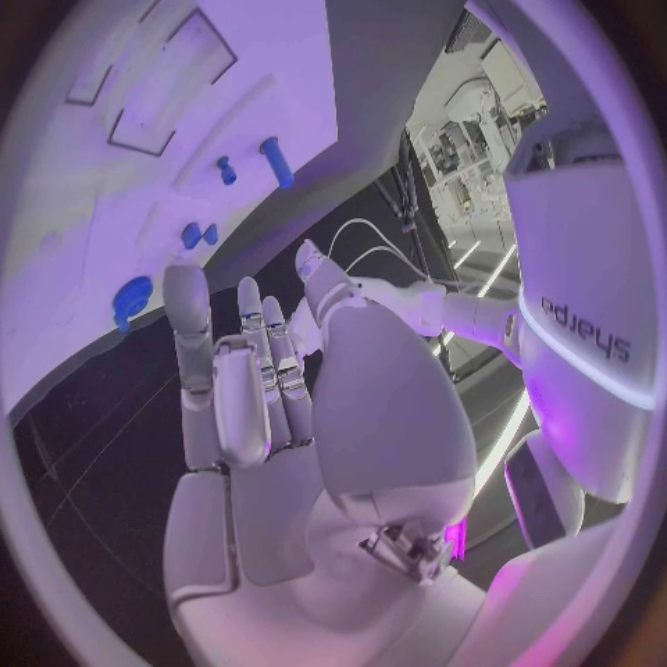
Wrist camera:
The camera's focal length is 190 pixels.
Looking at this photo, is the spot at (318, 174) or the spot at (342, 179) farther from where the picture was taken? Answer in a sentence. The spot at (342, 179) is further.
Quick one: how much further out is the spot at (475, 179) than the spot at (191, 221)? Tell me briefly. By about 211.3cm.
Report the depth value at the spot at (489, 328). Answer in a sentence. The camera is 33.2cm from the spot at (489, 328).
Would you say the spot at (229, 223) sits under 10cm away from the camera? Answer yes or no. No.
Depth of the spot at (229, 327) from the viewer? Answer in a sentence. It's roughly 90.4cm from the lens.
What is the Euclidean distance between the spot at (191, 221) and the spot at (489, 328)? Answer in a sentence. I get 55.9cm.
